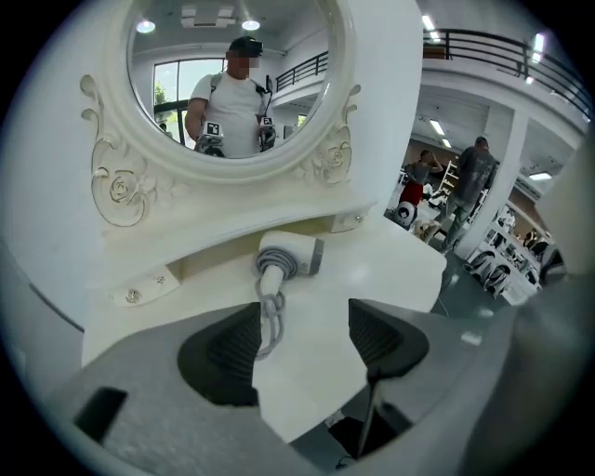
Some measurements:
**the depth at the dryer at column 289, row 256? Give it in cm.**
Roughly 24.6 centimeters.

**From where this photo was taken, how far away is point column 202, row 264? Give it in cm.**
Roughly 27.3 centimeters.

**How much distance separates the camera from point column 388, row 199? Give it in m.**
Roughly 0.819 meters.

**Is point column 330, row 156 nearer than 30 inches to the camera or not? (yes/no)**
Yes.

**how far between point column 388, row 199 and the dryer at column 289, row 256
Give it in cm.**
Roughly 87.3 centimeters.

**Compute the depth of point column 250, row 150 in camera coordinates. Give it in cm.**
Roughly 28.5 centimeters.

